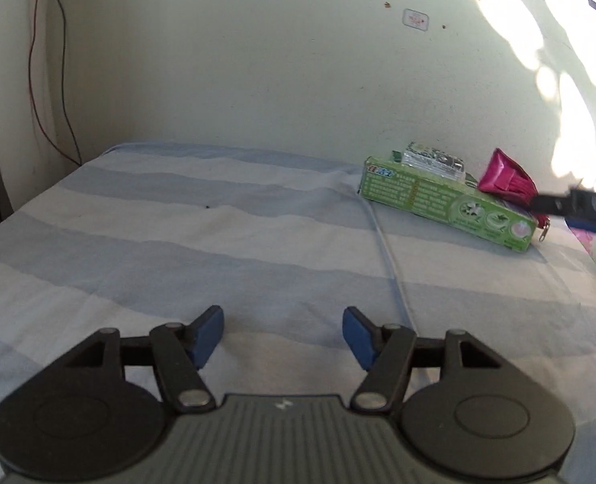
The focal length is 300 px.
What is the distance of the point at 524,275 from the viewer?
22.1 centimetres

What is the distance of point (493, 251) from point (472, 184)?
0.376 feet

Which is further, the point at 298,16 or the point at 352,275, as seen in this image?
the point at 298,16

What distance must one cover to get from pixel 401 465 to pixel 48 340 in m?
0.183

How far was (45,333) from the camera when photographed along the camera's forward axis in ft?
0.405

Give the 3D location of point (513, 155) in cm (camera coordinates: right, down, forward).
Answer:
(33.1, -13.2, 35.6)

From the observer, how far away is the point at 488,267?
22.6 cm

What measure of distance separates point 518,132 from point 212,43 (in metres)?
0.448

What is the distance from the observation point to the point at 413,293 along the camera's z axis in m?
0.192

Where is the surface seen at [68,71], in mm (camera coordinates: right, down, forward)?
(-363, -277, 313)

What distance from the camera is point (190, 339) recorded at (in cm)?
9.9

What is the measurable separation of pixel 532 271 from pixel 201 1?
48.7 cm

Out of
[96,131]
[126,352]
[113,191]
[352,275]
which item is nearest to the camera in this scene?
[126,352]

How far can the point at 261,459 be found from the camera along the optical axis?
0.044 meters

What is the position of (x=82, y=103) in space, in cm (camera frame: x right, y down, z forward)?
(-34.0, -22.5, 34.7)

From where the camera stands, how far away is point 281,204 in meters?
0.267

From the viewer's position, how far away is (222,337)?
0.149 metres

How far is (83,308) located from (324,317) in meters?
0.148

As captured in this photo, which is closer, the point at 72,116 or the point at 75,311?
the point at 75,311

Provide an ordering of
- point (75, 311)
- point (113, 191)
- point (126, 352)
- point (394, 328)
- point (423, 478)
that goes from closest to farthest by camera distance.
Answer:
point (423, 478)
point (126, 352)
point (394, 328)
point (75, 311)
point (113, 191)

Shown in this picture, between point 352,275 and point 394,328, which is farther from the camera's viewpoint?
point 352,275

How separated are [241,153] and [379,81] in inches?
7.93

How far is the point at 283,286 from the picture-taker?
18.5 centimetres
